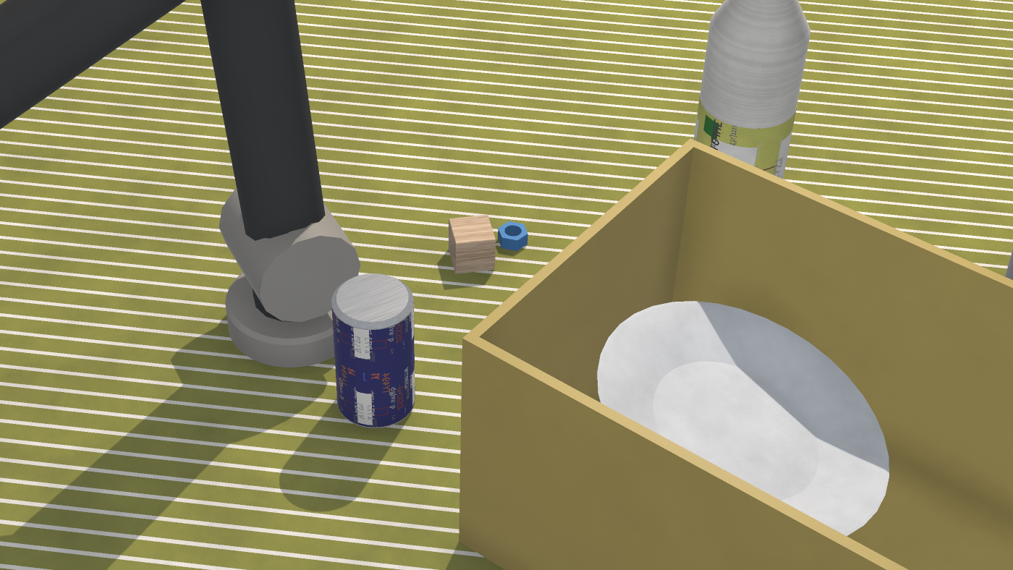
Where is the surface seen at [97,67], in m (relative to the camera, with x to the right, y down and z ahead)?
(-0.447, -0.238, 1.684)

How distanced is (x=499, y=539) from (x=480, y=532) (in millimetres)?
19

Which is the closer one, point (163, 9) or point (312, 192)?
point (163, 9)

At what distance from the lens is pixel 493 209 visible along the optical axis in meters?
1.521

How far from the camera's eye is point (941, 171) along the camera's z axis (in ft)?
5.220

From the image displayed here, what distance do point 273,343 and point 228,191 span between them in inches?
10.29

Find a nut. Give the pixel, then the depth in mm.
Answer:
(512, 236), 1491 mm

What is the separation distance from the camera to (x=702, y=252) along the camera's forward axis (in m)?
1.295

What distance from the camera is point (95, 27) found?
1.073m

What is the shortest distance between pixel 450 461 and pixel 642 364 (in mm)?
196

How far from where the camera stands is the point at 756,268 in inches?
49.87

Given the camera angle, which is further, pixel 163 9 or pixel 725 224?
pixel 725 224

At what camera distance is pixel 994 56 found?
1.758 m

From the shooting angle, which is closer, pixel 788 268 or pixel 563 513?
pixel 563 513

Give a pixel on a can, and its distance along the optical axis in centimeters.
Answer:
(374, 349), 123.1 centimeters

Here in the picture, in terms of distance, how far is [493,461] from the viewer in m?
1.121

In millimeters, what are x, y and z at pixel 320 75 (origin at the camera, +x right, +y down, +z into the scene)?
(-203, -229, 1686)

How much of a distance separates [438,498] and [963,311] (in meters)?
0.435

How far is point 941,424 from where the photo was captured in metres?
1.234
